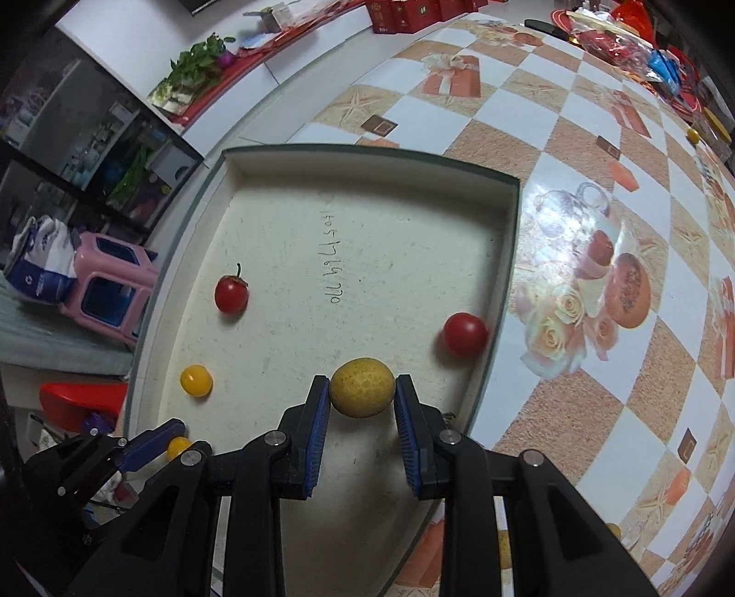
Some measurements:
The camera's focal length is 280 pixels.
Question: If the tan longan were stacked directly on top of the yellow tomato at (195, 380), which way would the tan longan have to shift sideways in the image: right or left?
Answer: left

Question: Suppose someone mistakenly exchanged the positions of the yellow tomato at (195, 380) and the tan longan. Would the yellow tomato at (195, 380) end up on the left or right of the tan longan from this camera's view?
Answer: right

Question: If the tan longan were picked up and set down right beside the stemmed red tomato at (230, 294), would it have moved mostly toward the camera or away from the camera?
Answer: away from the camera

